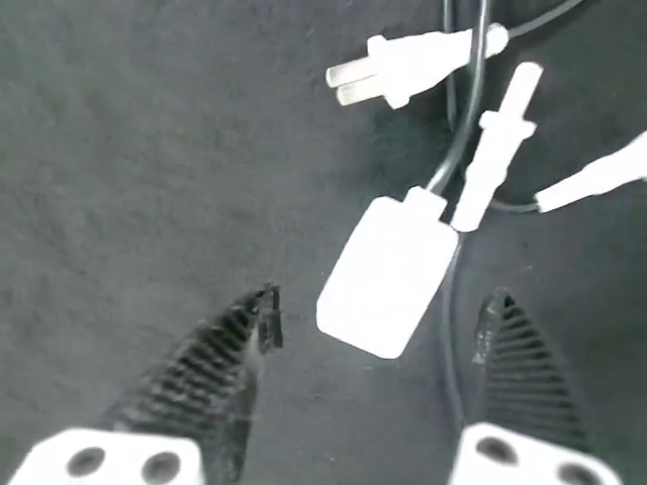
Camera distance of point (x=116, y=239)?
The camera is 16.4 cm from point (x=116, y=239).

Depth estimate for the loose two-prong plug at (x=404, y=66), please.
The depth is 13.3 cm.

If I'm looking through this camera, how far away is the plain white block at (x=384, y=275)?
Somewhere near 14.8 cm.

